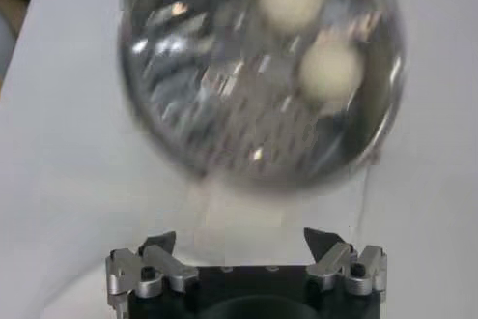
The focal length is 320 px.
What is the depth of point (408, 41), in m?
0.59
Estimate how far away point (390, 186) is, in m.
0.56
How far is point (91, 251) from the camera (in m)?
0.43
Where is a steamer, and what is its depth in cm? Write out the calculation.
Location: (207, 105)
Endpoints: (126, 85), (402, 85)
Span in pixels = 402 − 126 = 276 px
Real span ≈ 28.9 cm
Depth = focal length × real span ÷ span in pixels = 320 × 28.9 ÷ 276 = 33.5 cm
